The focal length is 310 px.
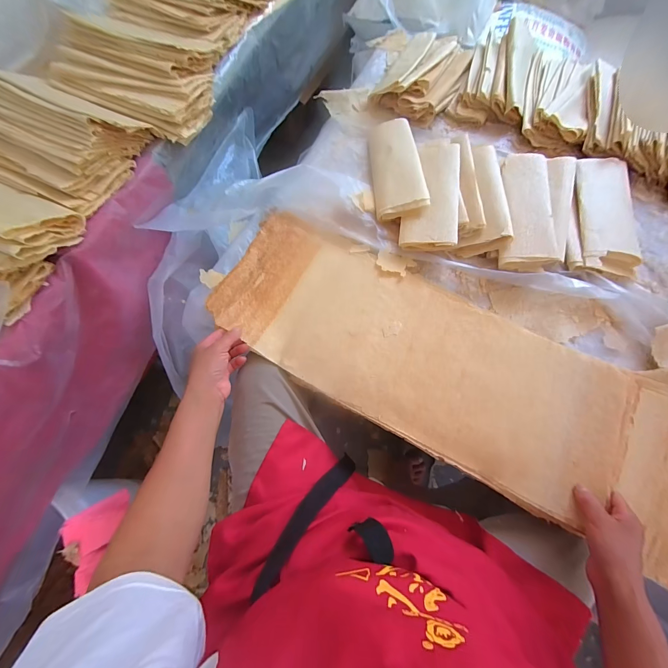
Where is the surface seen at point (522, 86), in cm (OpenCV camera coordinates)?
(46.1, -60.6, 76.4)

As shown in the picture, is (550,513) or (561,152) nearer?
(550,513)

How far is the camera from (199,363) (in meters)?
0.460

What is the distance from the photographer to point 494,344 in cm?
55.8

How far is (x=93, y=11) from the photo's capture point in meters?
0.669

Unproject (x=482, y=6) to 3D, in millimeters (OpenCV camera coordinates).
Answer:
(481, -1062, 1014)

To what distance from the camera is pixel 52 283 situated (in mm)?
477

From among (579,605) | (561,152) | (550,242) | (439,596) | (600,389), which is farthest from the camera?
(561,152)

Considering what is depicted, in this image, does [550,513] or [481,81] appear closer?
[550,513]

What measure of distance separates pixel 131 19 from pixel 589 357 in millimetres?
1136

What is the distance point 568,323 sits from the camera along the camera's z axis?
57.9 centimetres

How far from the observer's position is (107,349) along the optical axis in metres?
0.594

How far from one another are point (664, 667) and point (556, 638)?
10.4cm

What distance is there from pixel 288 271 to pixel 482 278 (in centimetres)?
38.1

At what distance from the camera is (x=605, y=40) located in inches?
45.30

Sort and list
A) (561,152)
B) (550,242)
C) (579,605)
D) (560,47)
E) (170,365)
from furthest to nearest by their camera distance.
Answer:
(560,47) → (561,152) → (170,365) → (550,242) → (579,605)

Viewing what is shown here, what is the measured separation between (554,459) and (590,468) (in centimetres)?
4.7

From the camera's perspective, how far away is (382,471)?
0.925m

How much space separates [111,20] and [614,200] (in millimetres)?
1124

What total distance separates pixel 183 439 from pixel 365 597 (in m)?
0.283

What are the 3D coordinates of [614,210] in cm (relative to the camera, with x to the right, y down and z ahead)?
(57.0, -25.1, 63.5)

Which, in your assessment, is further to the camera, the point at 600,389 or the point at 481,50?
the point at 481,50

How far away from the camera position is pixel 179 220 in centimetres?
65.6
